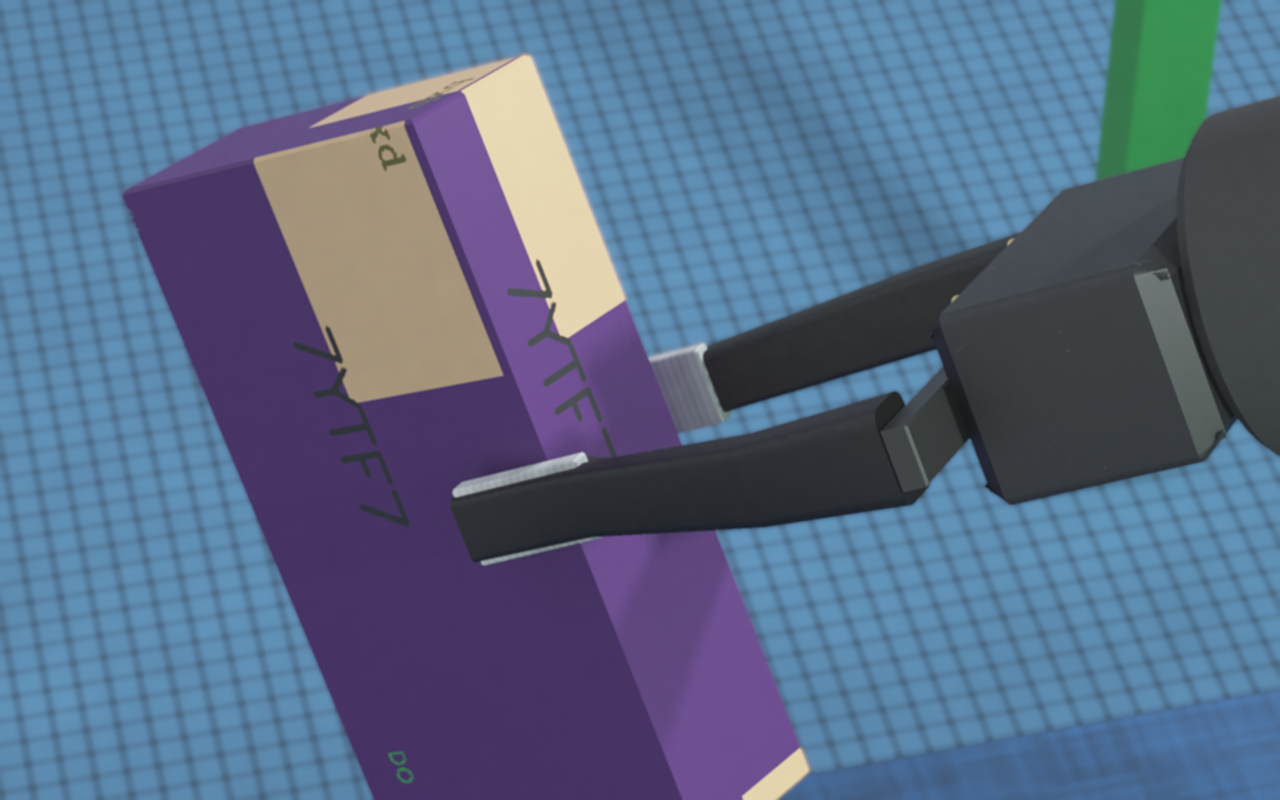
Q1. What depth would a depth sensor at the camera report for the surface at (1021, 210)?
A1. about 254 cm

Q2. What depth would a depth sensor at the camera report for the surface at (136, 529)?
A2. about 234 cm

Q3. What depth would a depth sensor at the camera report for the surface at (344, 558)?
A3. about 90 cm

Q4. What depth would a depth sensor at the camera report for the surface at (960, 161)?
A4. about 258 cm

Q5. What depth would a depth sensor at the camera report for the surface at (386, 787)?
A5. about 92 cm

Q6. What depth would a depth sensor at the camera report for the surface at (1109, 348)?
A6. about 78 cm

